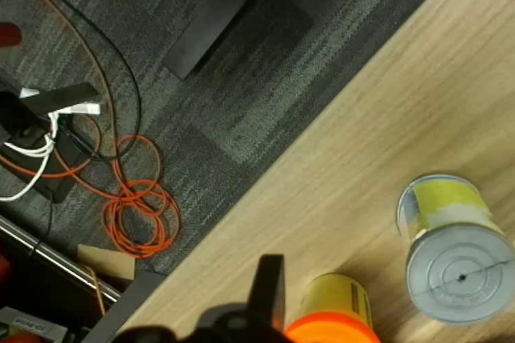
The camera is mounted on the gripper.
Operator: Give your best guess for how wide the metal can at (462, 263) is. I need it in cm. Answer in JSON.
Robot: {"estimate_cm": 3.9}
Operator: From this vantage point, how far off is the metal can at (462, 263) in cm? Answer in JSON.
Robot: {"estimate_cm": 19.6}
